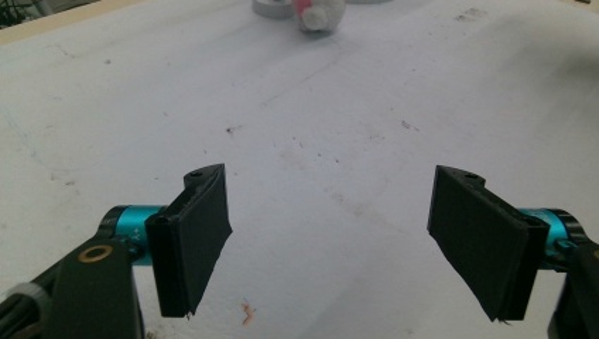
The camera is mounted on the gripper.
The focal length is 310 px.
- is the spot at pixel (161,84) more distant from the lens than the spot at pixel (27,257)
Answer yes or no.
- yes
- is the spot at pixel (226,28) more distant from the lens than the spot at pixel (174,150)
Answer yes or no.
- yes
- is the spot at pixel (493,100) more distant from the lens than the spot at pixel (560,40)
Answer yes or no.
- no
- how far away is the spot at pixel (469,149) from the camera in this shot
- approximately 9.6 inches
